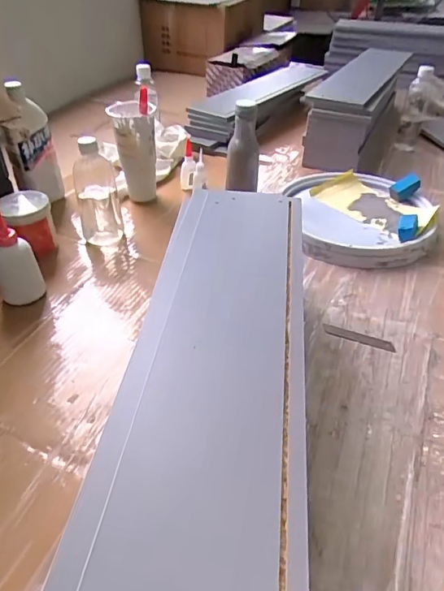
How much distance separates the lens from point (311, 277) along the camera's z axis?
0.76m

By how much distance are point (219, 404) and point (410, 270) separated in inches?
15.35

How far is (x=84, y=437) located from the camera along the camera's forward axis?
0.52 m

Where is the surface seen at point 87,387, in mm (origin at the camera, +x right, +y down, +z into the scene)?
(-169, 116, 575)

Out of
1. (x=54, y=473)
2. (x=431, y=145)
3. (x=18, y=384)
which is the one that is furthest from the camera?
(x=431, y=145)

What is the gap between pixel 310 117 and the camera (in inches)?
40.16

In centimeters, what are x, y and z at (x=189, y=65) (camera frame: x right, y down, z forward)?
(-12.9, -90.6, 179.9)

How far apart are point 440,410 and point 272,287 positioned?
0.926 feet

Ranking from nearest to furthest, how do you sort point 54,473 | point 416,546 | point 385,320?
point 416,546 < point 54,473 < point 385,320

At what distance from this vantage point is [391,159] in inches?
48.12

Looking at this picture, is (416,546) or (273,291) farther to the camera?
(273,291)

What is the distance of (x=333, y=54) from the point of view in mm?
1768

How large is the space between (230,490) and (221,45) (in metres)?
1.71

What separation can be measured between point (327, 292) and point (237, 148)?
1.180 feet

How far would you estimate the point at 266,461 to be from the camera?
767mm

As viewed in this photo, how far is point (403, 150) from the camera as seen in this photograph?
1225 mm

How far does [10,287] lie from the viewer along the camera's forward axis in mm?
693

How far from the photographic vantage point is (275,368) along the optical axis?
761 mm

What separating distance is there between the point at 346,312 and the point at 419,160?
2.395 ft

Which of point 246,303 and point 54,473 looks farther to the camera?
point 246,303

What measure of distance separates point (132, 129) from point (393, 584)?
2.563ft

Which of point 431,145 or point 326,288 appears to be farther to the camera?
point 431,145

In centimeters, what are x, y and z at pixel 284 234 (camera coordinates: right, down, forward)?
(8.8, -8.7, 64.7)
